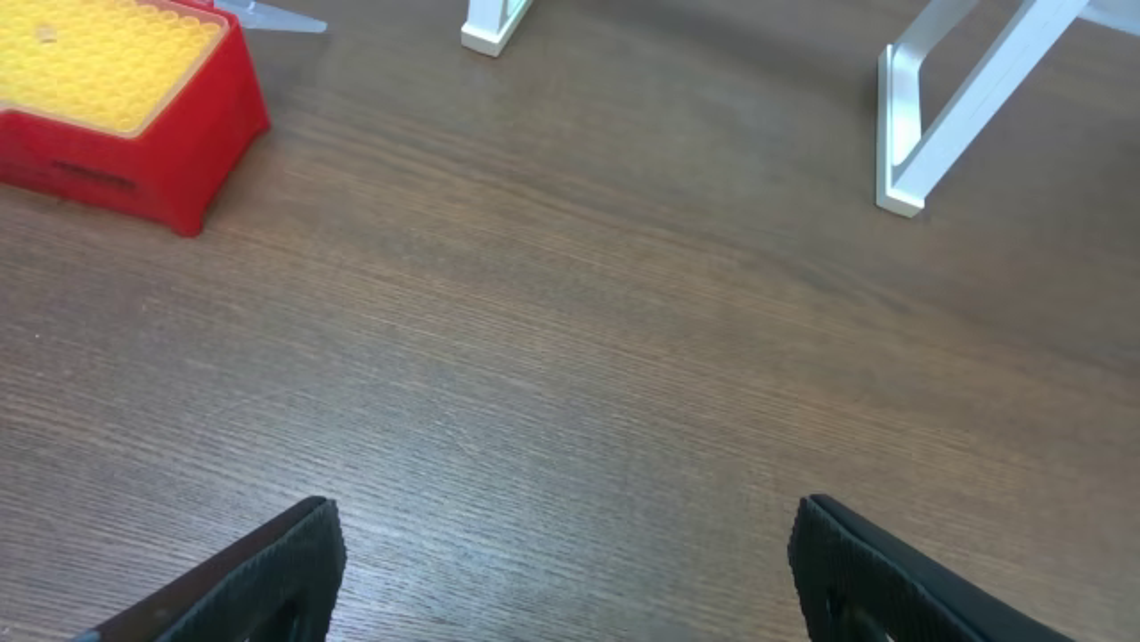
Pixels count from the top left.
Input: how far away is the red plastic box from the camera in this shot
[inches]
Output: 9.6 in
